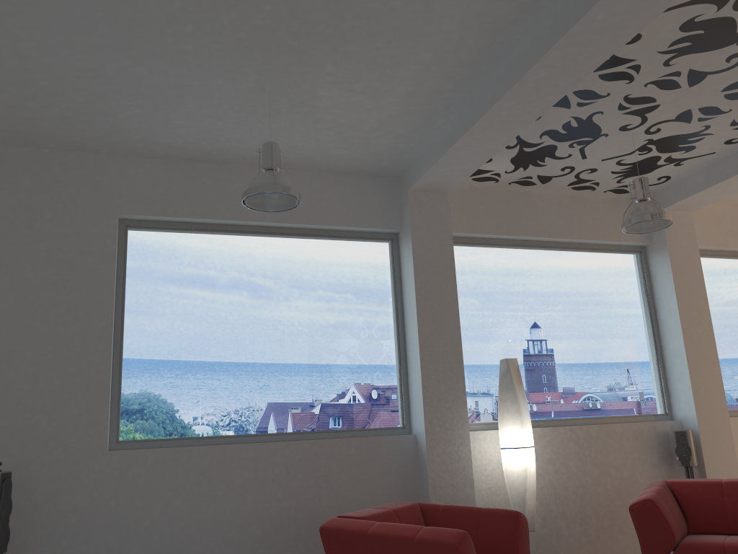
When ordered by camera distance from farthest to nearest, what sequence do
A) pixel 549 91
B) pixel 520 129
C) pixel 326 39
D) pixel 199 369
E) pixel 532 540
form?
pixel 532 540
pixel 199 369
pixel 520 129
pixel 549 91
pixel 326 39

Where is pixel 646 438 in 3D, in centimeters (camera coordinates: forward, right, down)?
(607, 264, 154)

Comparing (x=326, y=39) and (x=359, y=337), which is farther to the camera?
(x=359, y=337)

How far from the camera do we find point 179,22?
356cm

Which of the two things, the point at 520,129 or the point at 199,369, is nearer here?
the point at 520,129

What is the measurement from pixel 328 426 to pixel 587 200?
138 inches

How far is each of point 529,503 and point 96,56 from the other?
4.44m

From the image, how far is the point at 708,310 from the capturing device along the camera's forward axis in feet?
21.1

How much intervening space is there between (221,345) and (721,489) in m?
4.04

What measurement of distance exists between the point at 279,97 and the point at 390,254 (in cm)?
195

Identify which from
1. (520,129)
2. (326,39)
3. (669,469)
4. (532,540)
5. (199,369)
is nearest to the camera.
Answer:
(326,39)

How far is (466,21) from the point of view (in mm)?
3688

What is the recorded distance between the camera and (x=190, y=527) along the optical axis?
4653mm

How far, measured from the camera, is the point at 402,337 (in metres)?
5.65

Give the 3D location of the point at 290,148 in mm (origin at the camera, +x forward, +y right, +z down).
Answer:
(5194, -641, -1040)

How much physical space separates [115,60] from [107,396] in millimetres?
2367

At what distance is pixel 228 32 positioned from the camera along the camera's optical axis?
3674mm

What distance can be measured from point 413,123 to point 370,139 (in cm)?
41

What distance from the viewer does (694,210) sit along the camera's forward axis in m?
6.63

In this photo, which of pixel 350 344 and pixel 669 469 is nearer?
pixel 350 344

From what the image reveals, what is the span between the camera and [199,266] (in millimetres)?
5262

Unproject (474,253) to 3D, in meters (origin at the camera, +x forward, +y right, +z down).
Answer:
(6.12, 1.01, -0.22)

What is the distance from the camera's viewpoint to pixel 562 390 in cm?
606
